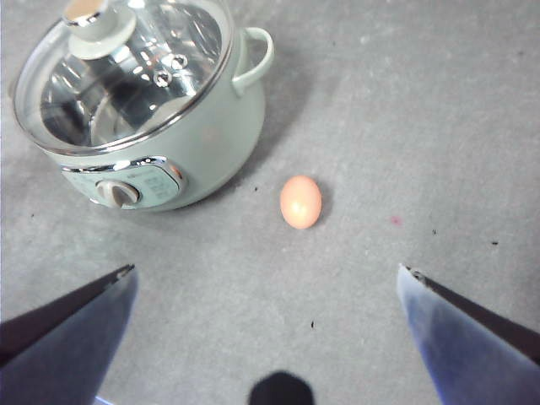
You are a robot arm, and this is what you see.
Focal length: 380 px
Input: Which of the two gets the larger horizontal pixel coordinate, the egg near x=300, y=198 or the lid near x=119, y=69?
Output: the egg
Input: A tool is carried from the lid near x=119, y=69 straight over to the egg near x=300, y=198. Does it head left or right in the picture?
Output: right
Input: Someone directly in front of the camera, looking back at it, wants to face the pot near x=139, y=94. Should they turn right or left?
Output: right
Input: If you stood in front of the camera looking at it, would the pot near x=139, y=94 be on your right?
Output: yes
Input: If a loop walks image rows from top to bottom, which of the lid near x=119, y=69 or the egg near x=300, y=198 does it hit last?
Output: the egg
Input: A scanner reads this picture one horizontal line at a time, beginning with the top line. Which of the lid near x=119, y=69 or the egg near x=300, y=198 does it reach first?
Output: the lid
